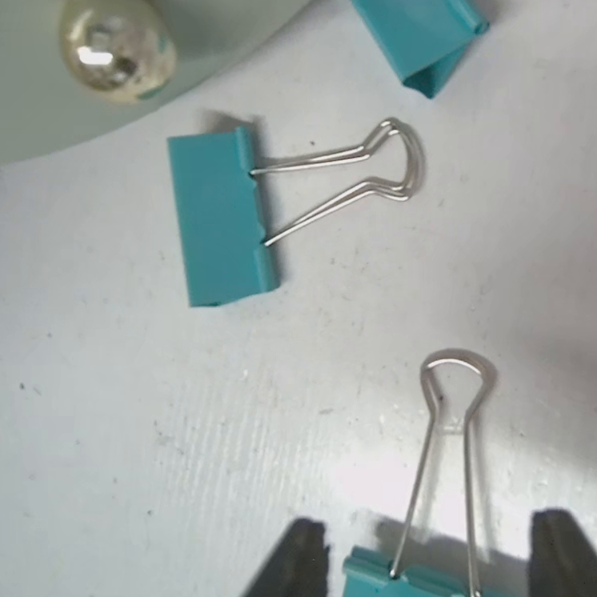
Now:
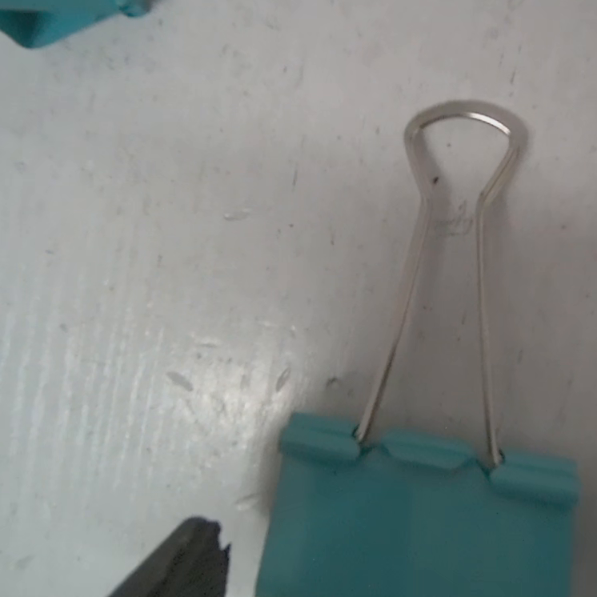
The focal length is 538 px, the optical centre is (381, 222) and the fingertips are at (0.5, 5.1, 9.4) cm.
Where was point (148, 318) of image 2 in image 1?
[275, 472]
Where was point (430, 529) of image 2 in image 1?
out of view
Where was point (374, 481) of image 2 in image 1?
out of view
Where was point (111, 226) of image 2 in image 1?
[256, 411]
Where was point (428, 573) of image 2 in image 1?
out of view
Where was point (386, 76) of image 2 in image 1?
[410, 331]
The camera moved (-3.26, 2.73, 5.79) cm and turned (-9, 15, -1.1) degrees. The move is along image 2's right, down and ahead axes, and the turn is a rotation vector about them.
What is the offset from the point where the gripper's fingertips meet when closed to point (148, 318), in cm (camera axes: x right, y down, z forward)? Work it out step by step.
In image 1: (275, 472)
Lens distortion: small, but non-square pixels can throw off triangulation
Estimated depth ≈ 10.2 cm
Right of the camera = (x - centre x) · depth / focal length = (148 - 381) · 10.2 / 538 = -4.4 cm
Down from the camera = (y - centre y) · depth / focal length = (318 - 222) · 10.2 / 538 = 1.8 cm
From the fingertips = (right, down, depth) - fingertips = (-4.4, 1.8, 10.2) - (0.5, 5.1, 9.4) = (-4.9, -3.3, 0.8) cm
Between the fingers? no
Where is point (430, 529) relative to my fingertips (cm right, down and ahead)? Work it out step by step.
In image 1: out of view, so can't triangulate
Estimated depth ≈ 8.7 cm
Right of the camera ≈ 0.8 cm
Down from the camera ≈ 4.7 cm
From the fingertips = (right, down, depth) - fingertips = (0.8, 4.7, 8.7) - (0.5, 5.1, 9.4) = (0.3, -0.4, -0.7) cm
Between the fingers? yes
